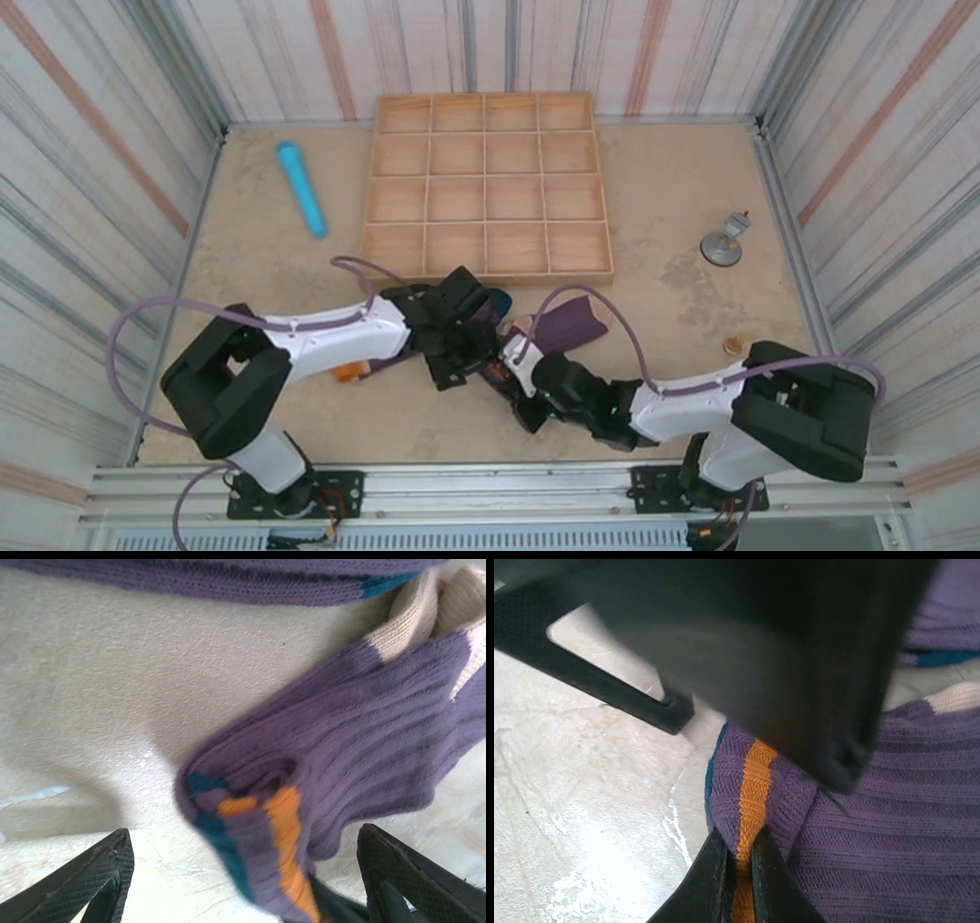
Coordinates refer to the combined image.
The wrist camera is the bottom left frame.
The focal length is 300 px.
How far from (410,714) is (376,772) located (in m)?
0.028

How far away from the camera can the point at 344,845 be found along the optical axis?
0.574 feet

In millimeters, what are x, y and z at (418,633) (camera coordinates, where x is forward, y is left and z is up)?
(100, -61, 36)

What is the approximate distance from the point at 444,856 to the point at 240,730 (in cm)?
26.3

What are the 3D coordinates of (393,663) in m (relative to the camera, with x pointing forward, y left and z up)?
(0.100, -0.052, 0.026)

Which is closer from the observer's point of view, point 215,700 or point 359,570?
point 359,570

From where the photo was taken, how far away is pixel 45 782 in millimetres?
85

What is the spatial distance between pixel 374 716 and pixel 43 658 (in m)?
0.105

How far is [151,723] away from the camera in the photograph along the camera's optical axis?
89 millimetres

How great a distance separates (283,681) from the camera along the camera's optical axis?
3.96 inches

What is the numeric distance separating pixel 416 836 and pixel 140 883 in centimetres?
19.1

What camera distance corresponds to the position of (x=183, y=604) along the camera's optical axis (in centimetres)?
7.6

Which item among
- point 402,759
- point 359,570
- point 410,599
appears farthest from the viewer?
point 402,759

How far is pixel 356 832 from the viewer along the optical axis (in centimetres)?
17.3

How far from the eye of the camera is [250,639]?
0.088m

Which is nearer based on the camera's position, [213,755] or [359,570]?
[359,570]

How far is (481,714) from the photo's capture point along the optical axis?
13.9 cm

